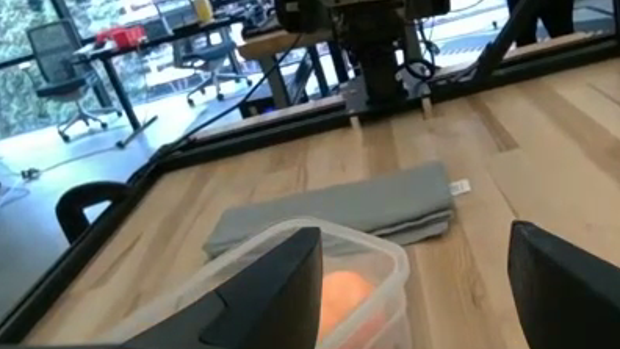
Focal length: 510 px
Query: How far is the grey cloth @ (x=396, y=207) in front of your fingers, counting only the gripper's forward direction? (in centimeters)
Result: approximately 33.6 centimetres
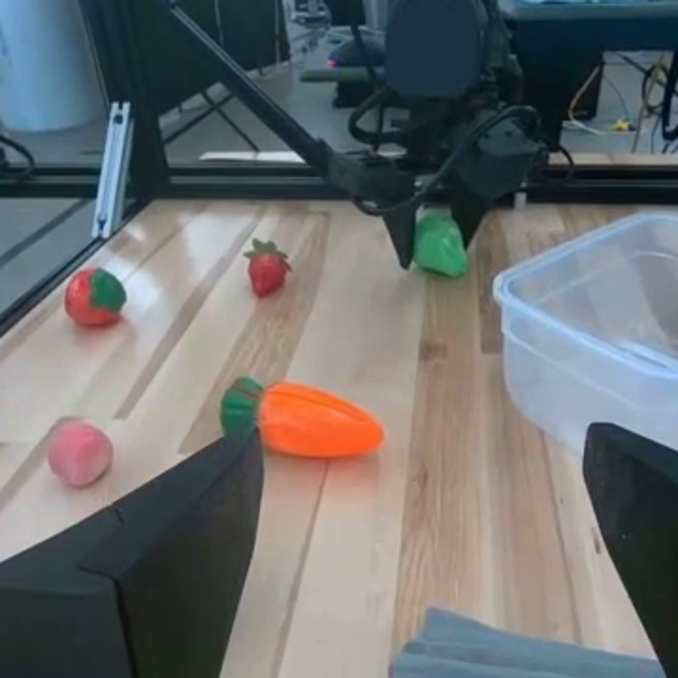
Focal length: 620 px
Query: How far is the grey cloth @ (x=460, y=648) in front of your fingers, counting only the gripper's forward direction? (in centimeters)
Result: approximately 9.0 centimetres
